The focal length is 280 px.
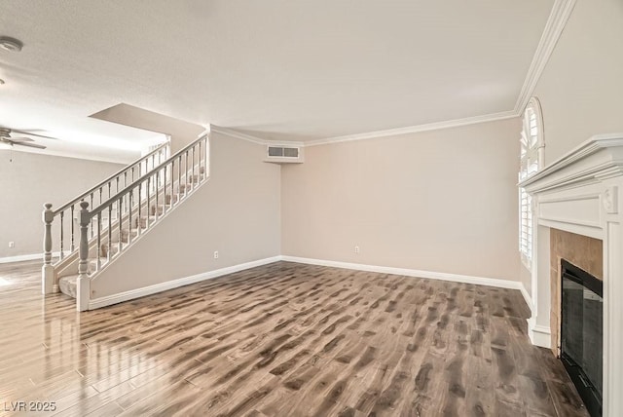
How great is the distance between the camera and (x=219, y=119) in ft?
14.7

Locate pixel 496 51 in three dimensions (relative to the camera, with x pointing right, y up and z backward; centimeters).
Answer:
(170, 144, -253)

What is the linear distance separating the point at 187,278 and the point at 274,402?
324 cm

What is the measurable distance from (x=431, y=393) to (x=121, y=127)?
589cm

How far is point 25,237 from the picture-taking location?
6562 millimetres

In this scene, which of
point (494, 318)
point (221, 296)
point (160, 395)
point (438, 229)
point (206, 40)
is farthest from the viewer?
point (438, 229)

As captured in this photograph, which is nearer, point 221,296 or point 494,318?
point 494,318

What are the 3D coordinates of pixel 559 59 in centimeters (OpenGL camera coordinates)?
(195, 117, -218)

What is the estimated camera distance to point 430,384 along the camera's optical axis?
75.8 inches

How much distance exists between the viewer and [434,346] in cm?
246

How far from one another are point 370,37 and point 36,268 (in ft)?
24.6

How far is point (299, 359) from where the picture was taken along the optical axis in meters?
2.24

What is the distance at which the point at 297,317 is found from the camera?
3.11 metres

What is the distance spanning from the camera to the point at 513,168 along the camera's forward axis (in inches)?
163

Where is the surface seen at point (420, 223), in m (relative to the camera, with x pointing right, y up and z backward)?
(1.92, -0.27, -4.90)

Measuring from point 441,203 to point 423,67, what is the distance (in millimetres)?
2552

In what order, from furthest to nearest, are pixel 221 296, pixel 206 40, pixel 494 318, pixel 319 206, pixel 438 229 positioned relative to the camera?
pixel 319 206, pixel 438 229, pixel 221 296, pixel 494 318, pixel 206 40

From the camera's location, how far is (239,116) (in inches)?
171

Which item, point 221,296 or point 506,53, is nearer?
point 506,53

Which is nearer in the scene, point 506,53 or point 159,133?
point 506,53

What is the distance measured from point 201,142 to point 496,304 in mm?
5060

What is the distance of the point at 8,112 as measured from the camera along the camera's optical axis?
164 inches

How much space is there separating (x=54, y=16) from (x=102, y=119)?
2888mm
